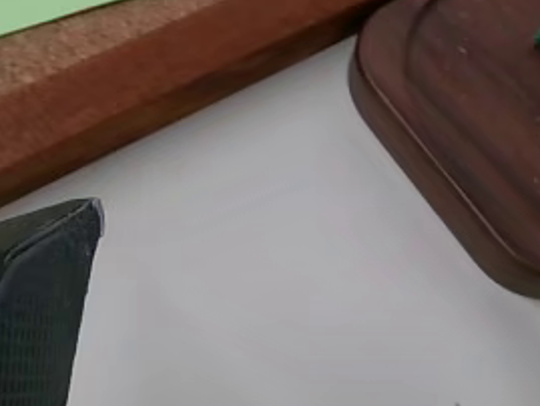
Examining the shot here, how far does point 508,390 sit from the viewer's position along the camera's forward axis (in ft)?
0.57

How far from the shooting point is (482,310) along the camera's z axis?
0.594ft

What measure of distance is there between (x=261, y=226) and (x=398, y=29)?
0.06m

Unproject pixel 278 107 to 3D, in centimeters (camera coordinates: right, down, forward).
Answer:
(0.2, -2.4, 19.8)

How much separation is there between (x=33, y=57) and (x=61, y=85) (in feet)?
0.04

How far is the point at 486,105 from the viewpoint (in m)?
0.19

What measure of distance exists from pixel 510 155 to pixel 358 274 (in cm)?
4.6

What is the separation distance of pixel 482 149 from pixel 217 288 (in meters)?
0.07

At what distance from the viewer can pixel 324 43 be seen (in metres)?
0.20

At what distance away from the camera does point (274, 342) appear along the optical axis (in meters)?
0.17

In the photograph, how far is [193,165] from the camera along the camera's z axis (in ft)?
0.62

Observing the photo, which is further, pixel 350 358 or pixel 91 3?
pixel 91 3

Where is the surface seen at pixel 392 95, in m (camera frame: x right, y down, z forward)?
(0.030, -0.026, 0.189)

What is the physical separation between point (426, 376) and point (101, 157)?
88 mm

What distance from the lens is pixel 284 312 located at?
0.18m

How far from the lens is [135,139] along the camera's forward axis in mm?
188

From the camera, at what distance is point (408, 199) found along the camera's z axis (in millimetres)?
191

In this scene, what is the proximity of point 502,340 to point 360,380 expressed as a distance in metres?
0.04

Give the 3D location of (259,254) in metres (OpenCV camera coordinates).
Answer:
(-0.002, 0.011, 0.181)
